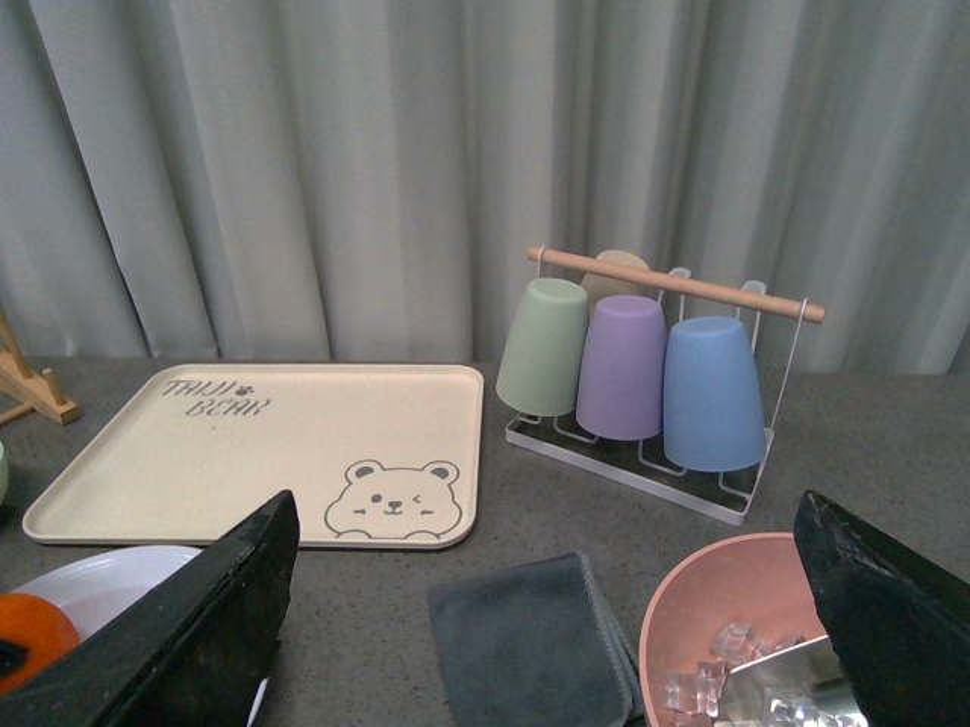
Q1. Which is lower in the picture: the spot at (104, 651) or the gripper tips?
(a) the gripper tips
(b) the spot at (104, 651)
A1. b

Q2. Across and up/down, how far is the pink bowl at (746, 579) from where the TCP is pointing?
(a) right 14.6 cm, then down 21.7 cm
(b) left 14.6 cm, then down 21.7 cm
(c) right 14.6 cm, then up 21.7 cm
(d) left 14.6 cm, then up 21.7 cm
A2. a

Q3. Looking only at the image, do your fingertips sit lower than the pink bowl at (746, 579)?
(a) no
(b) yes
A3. a

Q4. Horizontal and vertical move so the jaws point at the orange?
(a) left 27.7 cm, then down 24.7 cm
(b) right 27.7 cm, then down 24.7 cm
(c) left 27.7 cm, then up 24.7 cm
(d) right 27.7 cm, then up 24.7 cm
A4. a

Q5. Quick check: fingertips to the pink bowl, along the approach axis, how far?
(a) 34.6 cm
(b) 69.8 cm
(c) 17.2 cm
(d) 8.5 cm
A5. c

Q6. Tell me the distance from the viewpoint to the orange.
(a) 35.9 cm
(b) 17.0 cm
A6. a

